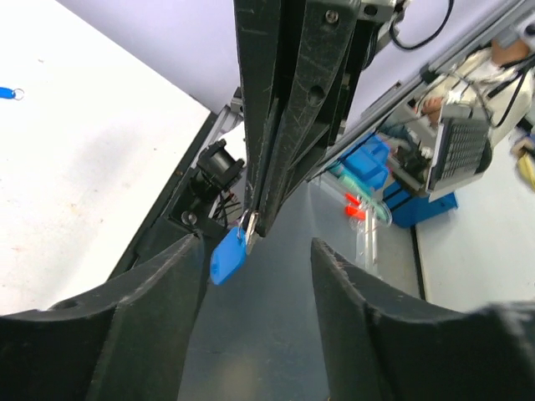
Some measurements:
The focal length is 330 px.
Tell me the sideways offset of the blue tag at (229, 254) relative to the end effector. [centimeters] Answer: 1.3 cm left.
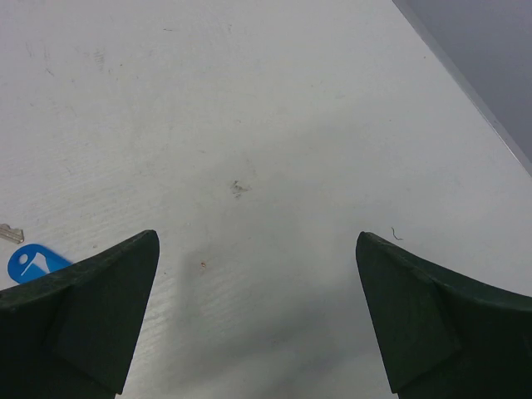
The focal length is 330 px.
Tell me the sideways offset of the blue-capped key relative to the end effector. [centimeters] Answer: 12.9 cm left.
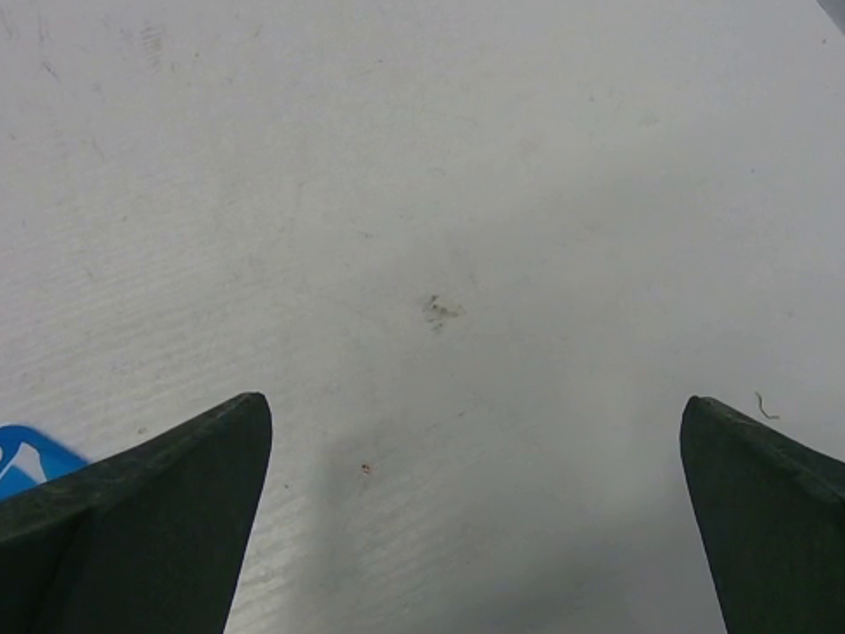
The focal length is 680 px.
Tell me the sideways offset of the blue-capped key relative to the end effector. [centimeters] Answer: 12.8 cm left.
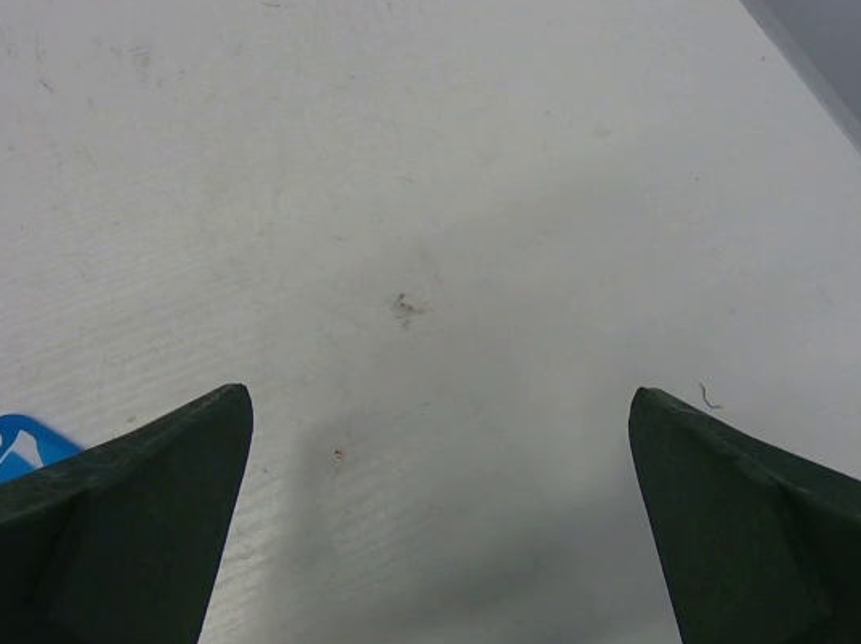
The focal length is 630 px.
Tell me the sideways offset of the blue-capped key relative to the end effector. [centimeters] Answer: 12.8 cm left.
